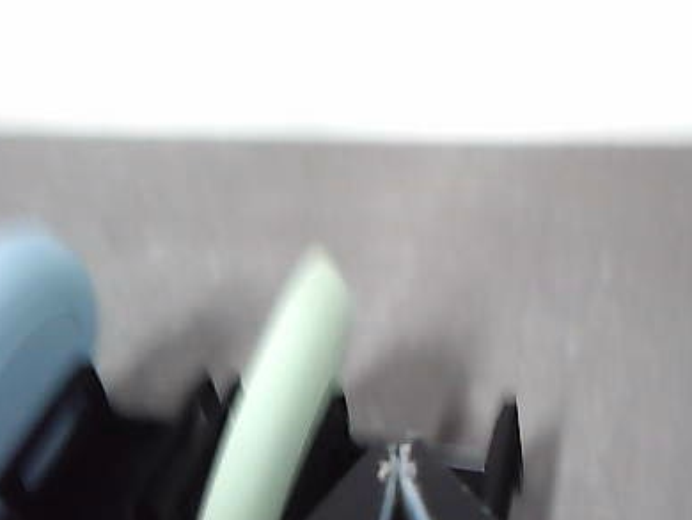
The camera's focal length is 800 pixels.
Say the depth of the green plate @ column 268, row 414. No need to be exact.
363 mm
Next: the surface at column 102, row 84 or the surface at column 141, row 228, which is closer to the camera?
the surface at column 141, row 228
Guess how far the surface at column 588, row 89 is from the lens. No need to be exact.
771 mm
